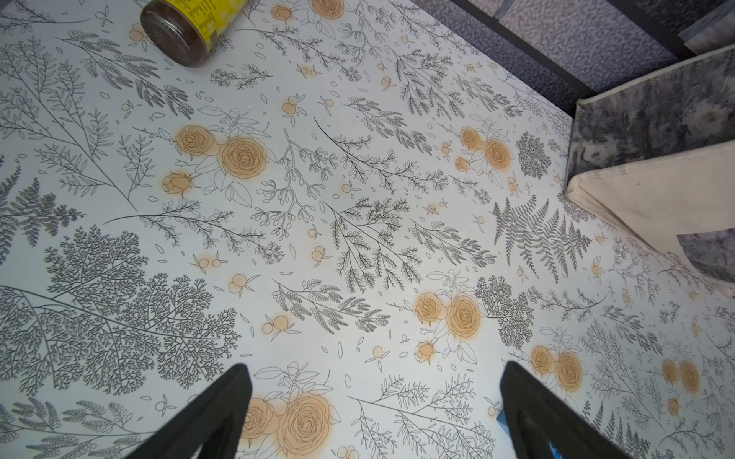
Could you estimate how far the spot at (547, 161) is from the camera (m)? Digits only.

0.35

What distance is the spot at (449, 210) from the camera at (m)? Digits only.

0.29

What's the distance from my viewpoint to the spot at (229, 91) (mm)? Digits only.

242

